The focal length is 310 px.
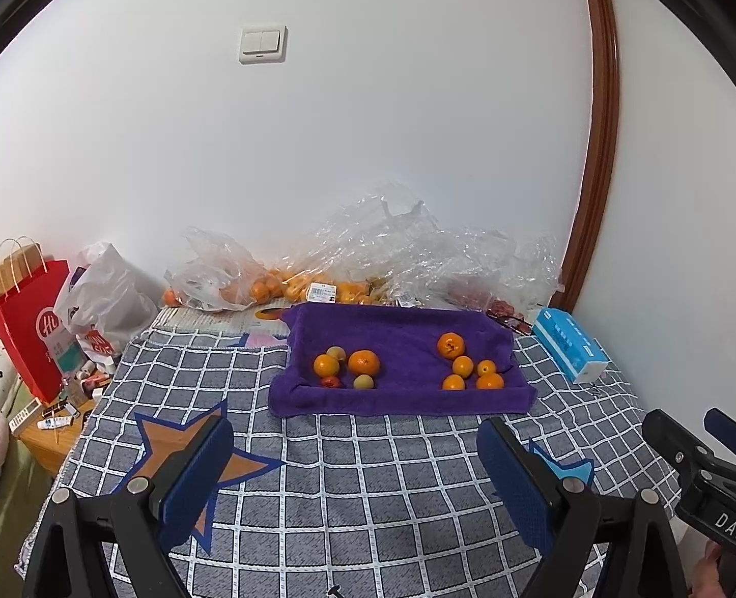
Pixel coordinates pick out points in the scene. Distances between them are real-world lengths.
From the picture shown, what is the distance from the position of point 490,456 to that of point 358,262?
51.5cm

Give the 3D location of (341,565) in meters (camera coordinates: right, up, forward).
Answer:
(-0.020, -0.224, 0.193)

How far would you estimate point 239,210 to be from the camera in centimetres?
58.0

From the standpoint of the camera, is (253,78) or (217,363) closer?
(217,363)

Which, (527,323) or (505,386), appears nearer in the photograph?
(505,386)

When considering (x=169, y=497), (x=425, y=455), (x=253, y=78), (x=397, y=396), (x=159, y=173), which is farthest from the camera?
(x=159, y=173)

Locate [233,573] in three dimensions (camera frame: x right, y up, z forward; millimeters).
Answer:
(-113, -228, 168)

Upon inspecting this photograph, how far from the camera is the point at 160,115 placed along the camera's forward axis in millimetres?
451

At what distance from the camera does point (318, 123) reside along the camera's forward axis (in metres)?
0.528

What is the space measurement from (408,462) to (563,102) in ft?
2.702

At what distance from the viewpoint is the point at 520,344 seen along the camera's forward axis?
0.534 m

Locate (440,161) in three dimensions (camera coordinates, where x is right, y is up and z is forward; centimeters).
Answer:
(15.0, 28.7, 59.1)

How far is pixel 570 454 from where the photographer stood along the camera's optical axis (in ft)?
1.033

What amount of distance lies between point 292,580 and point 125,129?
79.9cm

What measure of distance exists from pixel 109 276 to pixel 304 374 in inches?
17.35

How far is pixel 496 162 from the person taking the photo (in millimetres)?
602

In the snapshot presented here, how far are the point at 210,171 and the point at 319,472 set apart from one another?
56.8cm

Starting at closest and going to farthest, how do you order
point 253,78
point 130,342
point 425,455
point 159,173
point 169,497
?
point 169,497 < point 425,455 < point 130,342 < point 253,78 < point 159,173

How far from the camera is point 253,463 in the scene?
0.279 m

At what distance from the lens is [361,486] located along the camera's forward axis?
27.4 cm

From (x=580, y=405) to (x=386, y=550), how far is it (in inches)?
14.70

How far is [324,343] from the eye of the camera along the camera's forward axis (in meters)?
0.469

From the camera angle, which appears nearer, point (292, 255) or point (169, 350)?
point (169, 350)
